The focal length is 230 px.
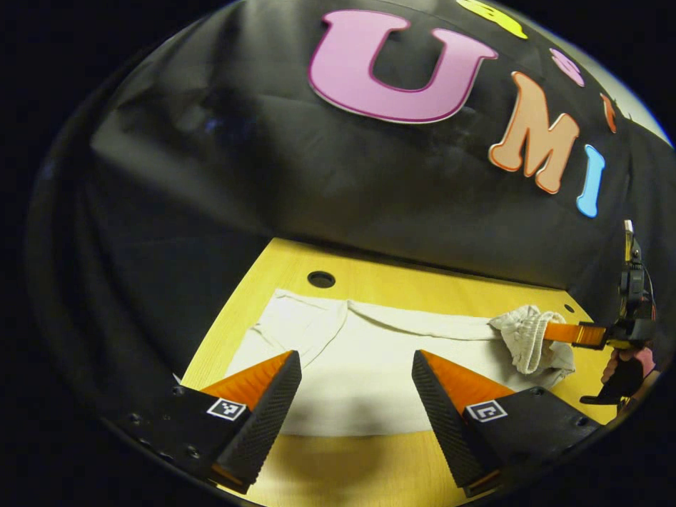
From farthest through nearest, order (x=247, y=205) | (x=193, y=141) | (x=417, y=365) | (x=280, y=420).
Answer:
(x=247, y=205), (x=193, y=141), (x=417, y=365), (x=280, y=420)

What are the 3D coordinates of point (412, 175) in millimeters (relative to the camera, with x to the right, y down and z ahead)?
(137, -168, 389)

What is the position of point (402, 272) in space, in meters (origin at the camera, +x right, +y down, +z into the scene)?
(0.149, 0.050, 0.514)

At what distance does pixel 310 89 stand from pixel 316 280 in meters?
0.400

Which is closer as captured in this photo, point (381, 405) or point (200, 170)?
point (381, 405)

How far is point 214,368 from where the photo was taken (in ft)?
0.679

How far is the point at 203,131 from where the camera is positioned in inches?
12.12

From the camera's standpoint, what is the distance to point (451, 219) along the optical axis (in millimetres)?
443

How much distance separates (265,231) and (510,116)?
1.965ft

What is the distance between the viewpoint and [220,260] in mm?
473

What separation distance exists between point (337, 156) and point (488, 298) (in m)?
0.504

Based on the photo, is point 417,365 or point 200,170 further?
point 200,170

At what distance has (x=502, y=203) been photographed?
40.5 cm

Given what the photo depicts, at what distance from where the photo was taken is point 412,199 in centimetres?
42.2

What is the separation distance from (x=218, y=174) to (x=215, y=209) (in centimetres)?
8.3

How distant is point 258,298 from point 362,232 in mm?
258

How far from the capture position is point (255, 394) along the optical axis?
8.6 centimetres

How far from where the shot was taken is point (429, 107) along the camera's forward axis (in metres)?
0.294

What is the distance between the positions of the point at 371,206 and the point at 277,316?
0.943ft

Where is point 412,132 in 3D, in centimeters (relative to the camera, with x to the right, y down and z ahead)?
(12.6, -24.4, 33.4)

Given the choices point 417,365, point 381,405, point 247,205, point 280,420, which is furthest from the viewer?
point 247,205

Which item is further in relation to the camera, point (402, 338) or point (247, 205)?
point (247, 205)

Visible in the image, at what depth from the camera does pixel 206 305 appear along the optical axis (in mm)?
473
